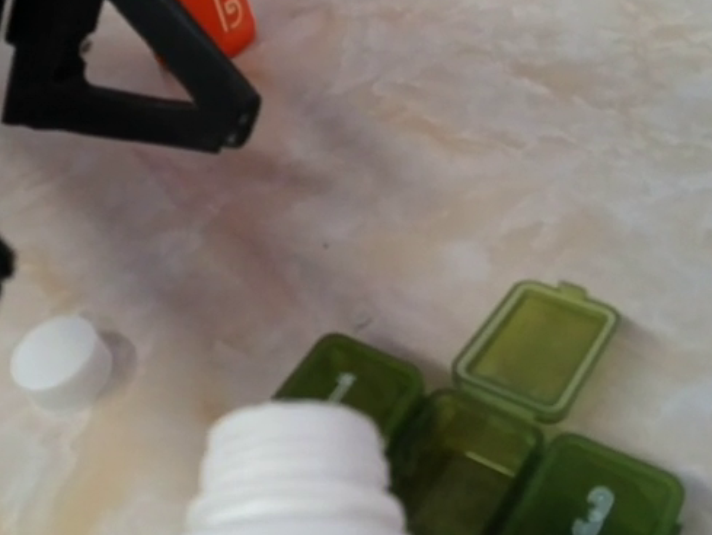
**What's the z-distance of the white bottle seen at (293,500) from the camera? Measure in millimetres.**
84

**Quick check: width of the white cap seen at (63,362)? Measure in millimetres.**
27

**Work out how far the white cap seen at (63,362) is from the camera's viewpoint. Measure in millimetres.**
210

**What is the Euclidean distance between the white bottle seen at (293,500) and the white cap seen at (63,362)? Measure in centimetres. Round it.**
14

